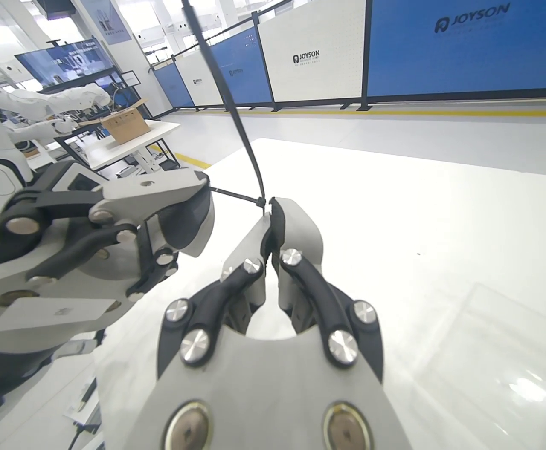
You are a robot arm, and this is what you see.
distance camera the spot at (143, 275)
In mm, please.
113
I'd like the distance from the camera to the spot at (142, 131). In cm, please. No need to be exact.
137
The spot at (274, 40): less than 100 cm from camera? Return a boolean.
False
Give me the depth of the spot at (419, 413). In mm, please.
153
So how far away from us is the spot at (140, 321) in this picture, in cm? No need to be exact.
27
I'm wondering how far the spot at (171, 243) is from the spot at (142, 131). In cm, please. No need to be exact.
168
